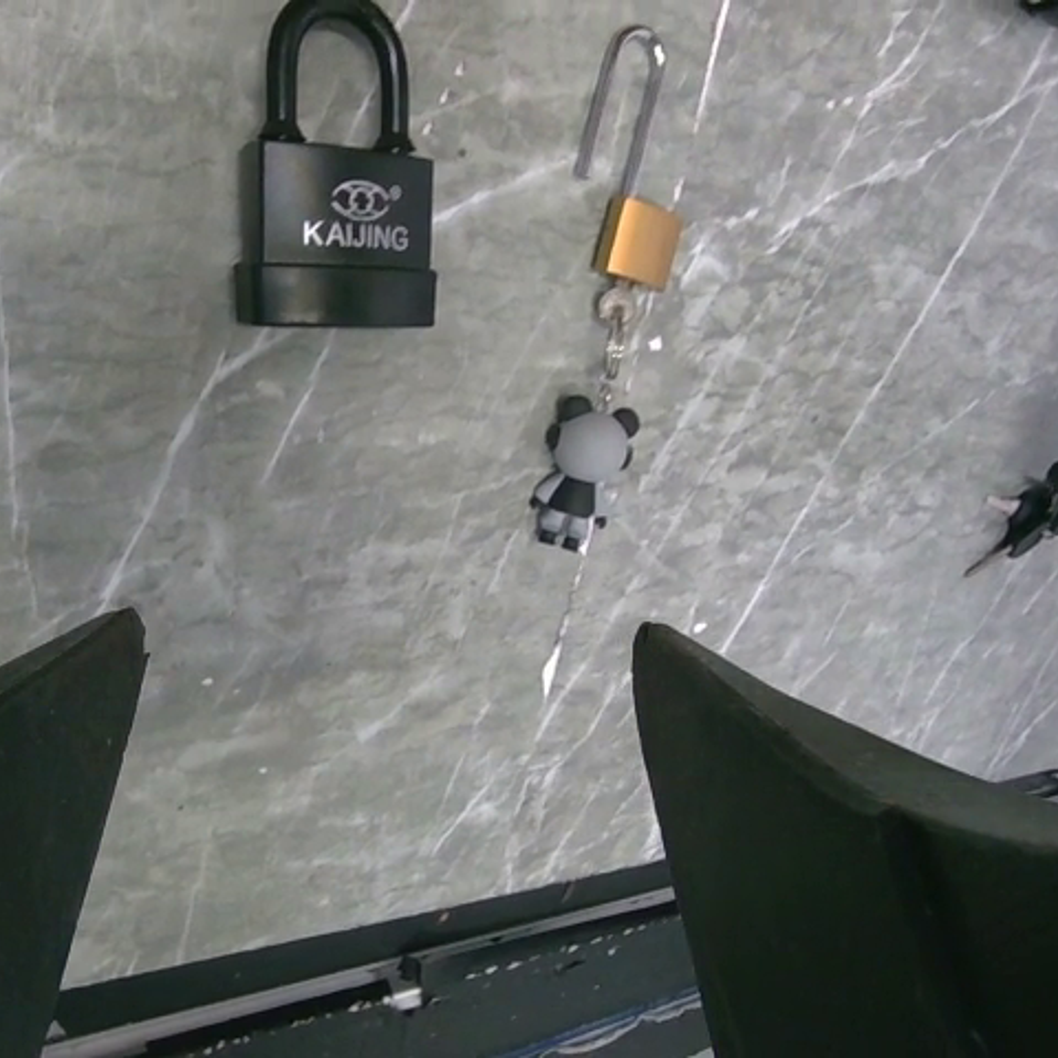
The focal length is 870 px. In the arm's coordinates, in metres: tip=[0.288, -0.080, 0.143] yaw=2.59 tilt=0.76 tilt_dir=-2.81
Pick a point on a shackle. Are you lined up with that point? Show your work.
Shackle: at (283, 104)
Going straight down, the gripper lands at: (176, 471)
Error right in the image ≈ 0.031 m
Error up in the image ≈ 0.100 m
Image right, in the arm's axes = (cos(yaw), sin(yaw)) = (cos(2.59), sin(2.59)) = (-0.852, 0.524)
Image up, in the arm's axes = (-sin(yaw), cos(yaw)) = (-0.524, -0.852)
Move = error right × image right + error up × image up = 0.031 × (-0.852, 0.524) + 0.100 × (-0.524, -0.852) = (-0.079, -0.069) m
New position = tip + move = (0.288, -0.080) + (-0.079, -0.069) = (0.209, -0.149) m
Distance to move = √((-0.079)² + (-0.069)²) = 0.105 m
Lined up (within 0.02 m)? 0.105 ≥ 0.02, so no
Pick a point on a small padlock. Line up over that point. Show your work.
Small padlock: at (640, 232)
Going straight down, the gripper lands at: (176, 471)
Error right in the image ≈ 0.163 m
Error up in the image ≈ 0.070 m
Image right, in the arm's axes = (cos(yaw), sin(yaw)) = (cos(2.59), sin(2.59)) = (-0.852, 0.524)
Image up, in the arm's axes = (-sin(yaw), cos(yaw)) = (-0.524, -0.852)
Move = error right × image right + error up × image up = 0.163 × (-0.852, 0.524) + 0.070 × (-0.524, -0.852) = (-0.176, 0.026) m
New position = tip + move = (0.288, -0.080) + (-0.176, 0.026) = (0.112, -0.054) m
Distance to move = √((-0.176)² + 0.026²) = 0.178 m
Lined up before moving (within 0.02 m)? 0.178 ≥ 0.02, so no
